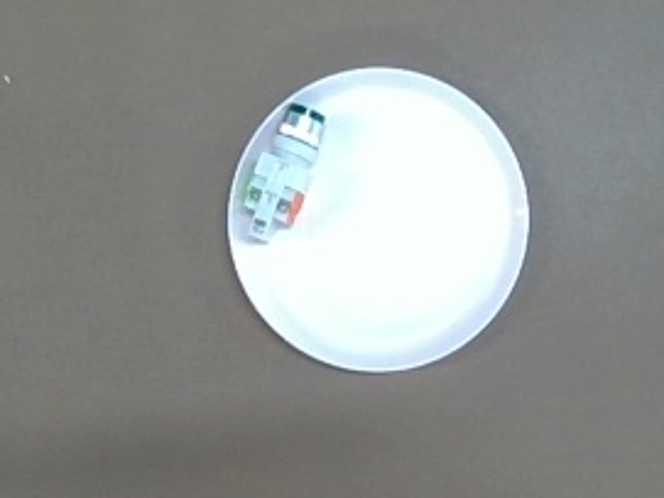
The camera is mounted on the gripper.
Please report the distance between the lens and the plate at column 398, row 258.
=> 59.8 cm
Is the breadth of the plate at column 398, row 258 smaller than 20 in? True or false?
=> true
